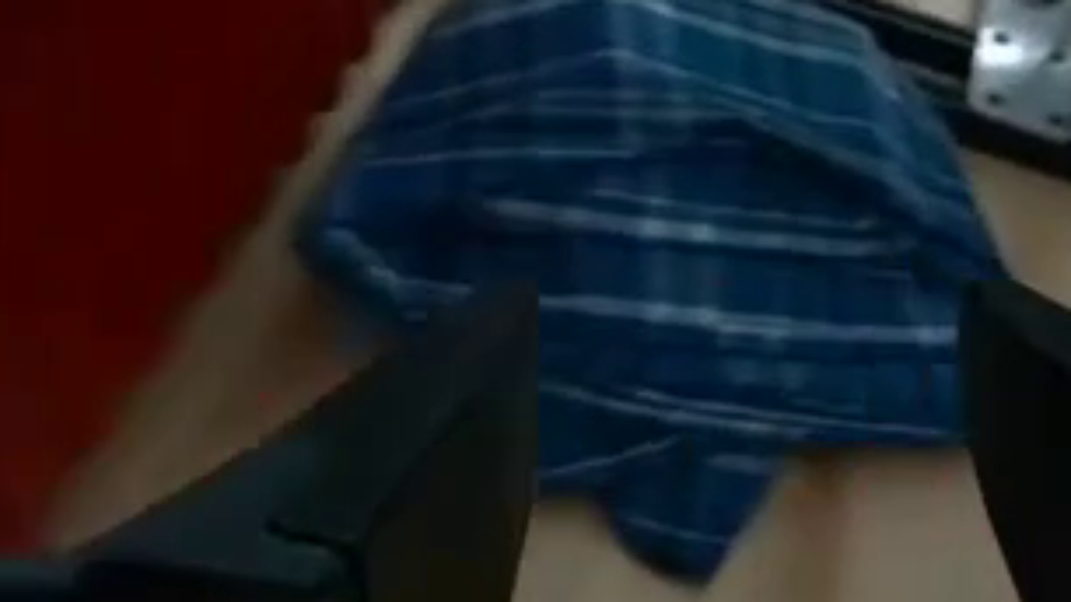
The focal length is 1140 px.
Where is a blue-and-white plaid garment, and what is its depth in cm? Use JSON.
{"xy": [656, 141], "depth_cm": 38.0}
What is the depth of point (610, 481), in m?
0.383
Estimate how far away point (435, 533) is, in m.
0.070
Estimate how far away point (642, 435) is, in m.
0.383
